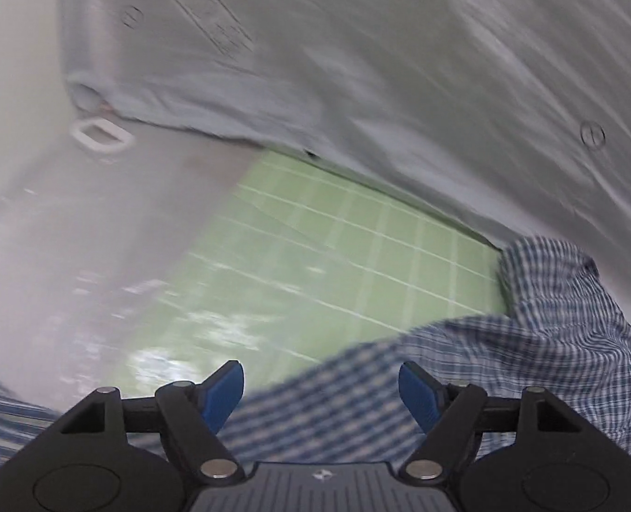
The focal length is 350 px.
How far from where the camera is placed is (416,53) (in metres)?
0.266

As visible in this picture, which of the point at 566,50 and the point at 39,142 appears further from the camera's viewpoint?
the point at 39,142

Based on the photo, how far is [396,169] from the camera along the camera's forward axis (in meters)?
0.343

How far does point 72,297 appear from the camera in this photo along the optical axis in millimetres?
210

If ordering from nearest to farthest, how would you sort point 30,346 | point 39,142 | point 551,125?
1. point 30,346
2. point 551,125
3. point 39,142

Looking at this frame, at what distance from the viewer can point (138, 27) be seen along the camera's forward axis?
313 mm

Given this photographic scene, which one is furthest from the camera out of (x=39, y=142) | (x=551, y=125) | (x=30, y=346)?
(x=39, y=142)

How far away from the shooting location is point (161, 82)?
14.34 inches

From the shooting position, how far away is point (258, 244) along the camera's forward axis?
0.914ft

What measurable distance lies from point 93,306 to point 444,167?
34.0 centimetres

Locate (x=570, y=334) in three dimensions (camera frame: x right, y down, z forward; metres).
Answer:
(0.242, 0.069, 0.259)

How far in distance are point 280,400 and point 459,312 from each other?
167 millimetres

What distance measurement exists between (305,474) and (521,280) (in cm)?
29.3

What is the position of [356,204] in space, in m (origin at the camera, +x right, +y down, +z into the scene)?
(0.039, -0.051, 0.336)

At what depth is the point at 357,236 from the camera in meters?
0.308

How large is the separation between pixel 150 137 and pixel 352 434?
361 mm

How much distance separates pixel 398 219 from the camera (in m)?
0.335

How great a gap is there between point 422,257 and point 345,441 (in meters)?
0.181

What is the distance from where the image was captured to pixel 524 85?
24.1 cm

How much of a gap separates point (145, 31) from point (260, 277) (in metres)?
0.340

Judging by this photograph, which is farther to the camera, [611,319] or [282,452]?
[611,319]

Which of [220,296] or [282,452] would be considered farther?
[220,296]

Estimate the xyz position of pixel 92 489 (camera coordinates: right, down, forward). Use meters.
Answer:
(-0.041, 0.042, 0.043)
